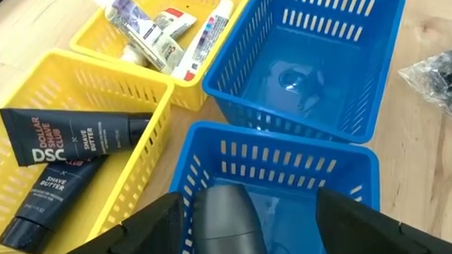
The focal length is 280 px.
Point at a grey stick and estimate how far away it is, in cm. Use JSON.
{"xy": [229, 241], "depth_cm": 15.5}
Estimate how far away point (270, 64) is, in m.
0.262
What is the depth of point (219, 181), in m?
0.214
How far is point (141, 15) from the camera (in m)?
0.231
